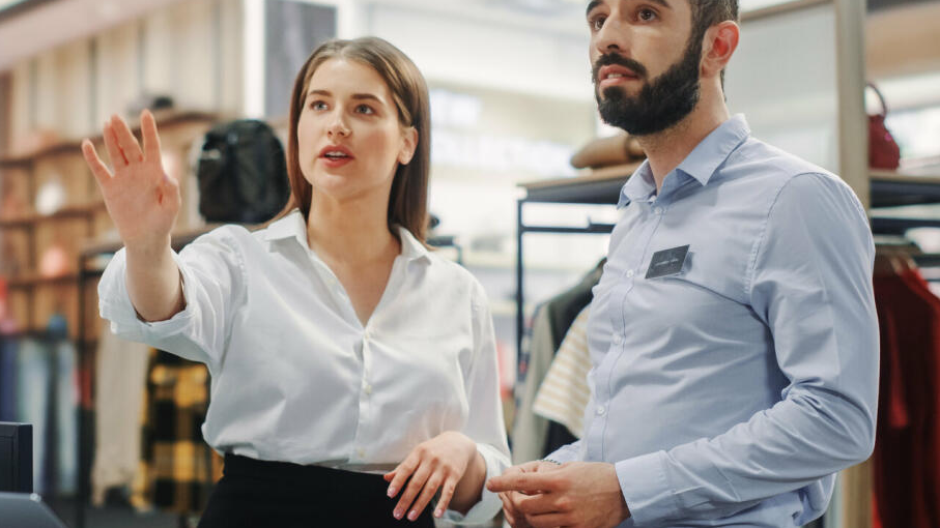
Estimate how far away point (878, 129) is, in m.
3.37
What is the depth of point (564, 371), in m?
3.30
